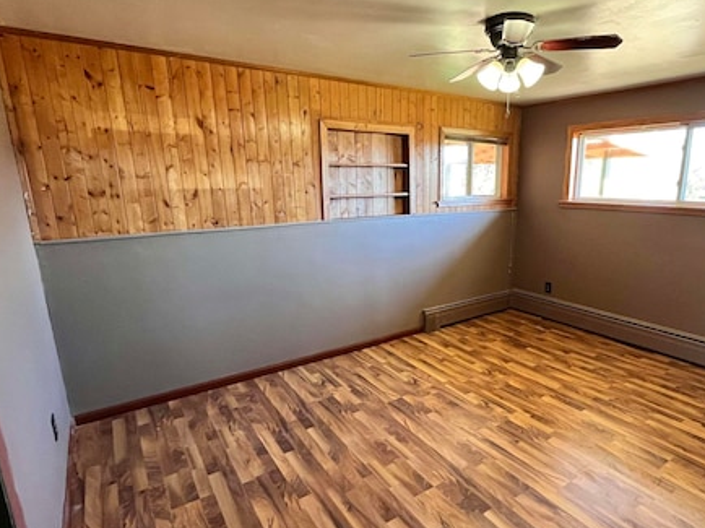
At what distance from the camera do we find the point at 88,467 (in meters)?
2.54

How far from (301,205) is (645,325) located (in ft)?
10.8

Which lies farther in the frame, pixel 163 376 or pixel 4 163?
pixel 163 376

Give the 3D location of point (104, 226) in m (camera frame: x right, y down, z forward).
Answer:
(-1.53, -0.23, 2.93)

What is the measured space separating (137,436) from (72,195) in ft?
5.02

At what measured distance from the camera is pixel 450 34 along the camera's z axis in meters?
2.34

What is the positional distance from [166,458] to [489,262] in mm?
3611

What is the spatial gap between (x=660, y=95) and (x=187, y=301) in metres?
4.19

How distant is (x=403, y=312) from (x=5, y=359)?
3.06m

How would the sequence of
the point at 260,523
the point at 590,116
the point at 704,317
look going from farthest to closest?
the point at 590,116 → the point at 704,317 → the point at 260,523

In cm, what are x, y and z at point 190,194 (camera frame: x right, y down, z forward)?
(-108, -48, 312)

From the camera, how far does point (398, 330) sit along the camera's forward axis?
13.7 ft

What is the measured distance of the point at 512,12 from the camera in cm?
195

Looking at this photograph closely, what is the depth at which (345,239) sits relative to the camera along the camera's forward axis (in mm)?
3723

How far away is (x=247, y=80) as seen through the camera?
125 inches

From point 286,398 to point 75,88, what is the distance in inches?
92.2

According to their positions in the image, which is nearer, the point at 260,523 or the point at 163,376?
the point at 260,523

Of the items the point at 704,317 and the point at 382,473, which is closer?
the point at 382,473

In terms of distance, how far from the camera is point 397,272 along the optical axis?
4046 millimetres

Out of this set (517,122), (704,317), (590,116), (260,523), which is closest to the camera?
(260,523)

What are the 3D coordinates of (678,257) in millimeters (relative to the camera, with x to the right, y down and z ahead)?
(2858, -57, 3217)

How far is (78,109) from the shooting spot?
277cm

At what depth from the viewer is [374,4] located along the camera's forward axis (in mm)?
1984
